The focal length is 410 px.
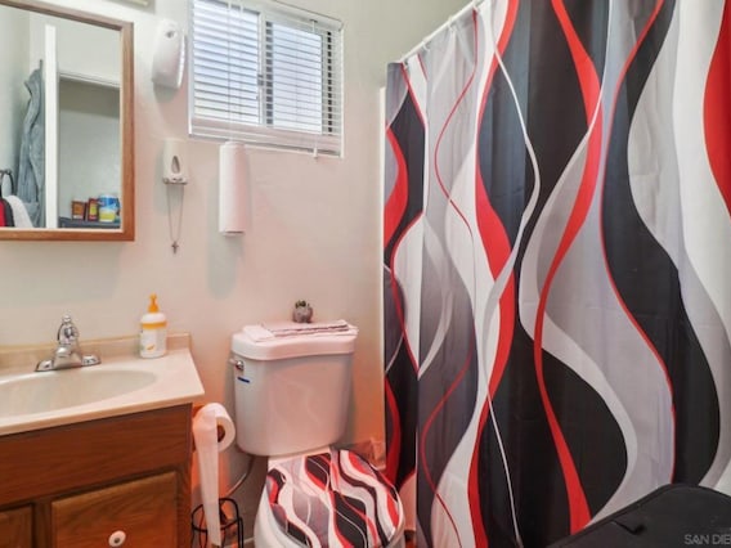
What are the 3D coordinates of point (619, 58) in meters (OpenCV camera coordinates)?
(0.52, -0.44, 0.83)

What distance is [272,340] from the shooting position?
4.33 feet

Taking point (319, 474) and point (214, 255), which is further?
point (214, 255)

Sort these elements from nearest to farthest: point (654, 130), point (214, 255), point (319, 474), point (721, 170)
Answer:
point (721, 170) → point (654, 130) → point (319, 474) → point (214, 255)

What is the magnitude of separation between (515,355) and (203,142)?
1187 mm

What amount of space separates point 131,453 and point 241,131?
107 cm

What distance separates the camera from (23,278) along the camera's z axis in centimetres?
117

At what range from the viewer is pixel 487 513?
1.13m

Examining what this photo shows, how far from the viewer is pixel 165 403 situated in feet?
3.04

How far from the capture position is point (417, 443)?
1.40 meters

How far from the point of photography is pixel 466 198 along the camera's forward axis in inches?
48.1

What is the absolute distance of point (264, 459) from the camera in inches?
59.7

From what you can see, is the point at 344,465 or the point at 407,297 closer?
the point at 344,465

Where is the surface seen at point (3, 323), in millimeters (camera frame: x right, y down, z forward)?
(-1011, 138, 1151)

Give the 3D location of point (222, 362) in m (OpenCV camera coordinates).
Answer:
(-0.50, 0.31, 1.43)

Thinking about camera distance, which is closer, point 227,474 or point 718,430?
point 718,430

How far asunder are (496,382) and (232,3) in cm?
153

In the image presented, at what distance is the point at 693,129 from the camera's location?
714mm

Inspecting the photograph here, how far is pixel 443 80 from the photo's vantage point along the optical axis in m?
1.32

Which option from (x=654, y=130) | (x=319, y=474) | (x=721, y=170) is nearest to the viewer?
(x=721, y=170)

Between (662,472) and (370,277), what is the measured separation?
3.76ft

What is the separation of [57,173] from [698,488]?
1.60 m

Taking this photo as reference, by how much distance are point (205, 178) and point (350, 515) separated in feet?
3.67
